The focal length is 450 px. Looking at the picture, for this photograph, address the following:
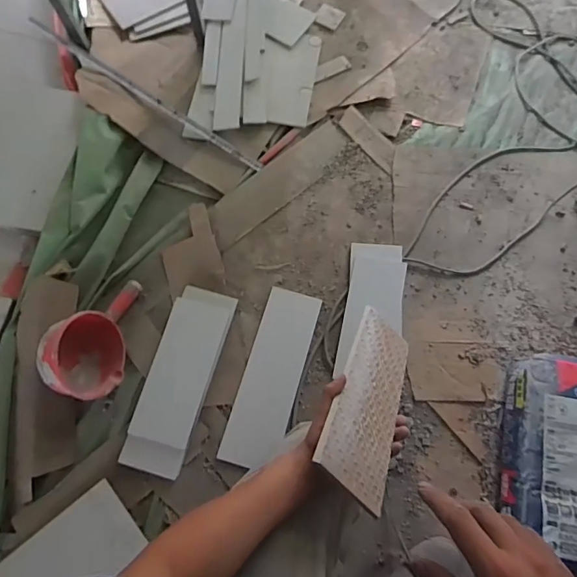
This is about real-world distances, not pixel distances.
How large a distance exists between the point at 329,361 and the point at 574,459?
0.521 meters

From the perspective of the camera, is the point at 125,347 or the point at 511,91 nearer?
the point at 125,347

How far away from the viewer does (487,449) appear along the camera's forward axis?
994mm

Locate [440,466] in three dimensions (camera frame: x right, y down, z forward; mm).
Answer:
(329, 385, 979)

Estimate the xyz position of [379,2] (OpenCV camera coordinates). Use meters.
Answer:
(0.276, -0.870, 1.378)

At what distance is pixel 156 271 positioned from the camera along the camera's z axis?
1080 millimetres

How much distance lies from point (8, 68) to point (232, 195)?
716mm

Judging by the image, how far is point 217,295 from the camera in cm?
105.6

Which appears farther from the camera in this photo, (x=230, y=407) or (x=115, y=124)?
(x=115, y=124)

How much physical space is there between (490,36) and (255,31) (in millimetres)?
716

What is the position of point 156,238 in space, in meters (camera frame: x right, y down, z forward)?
(-0.320, -0.123, 1.102)

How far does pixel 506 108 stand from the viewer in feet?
4.237

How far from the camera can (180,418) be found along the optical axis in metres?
0.956

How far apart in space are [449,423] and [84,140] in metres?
1.087

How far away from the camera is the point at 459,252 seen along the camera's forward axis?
1.140 metres

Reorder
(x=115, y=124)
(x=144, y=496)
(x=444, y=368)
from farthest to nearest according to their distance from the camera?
(x=115, y=124) > (x=444, y=368) > (x=144, y=496)

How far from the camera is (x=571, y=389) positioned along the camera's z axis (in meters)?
0.931

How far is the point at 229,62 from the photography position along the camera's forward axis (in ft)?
4.122

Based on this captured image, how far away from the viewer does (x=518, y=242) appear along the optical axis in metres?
1.154

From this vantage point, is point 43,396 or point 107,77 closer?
point 43,396

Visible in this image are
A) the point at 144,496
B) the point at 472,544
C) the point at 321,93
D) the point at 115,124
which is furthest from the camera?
the point at 321,93

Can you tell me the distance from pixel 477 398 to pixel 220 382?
22.85 inches

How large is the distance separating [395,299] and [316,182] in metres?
0.365
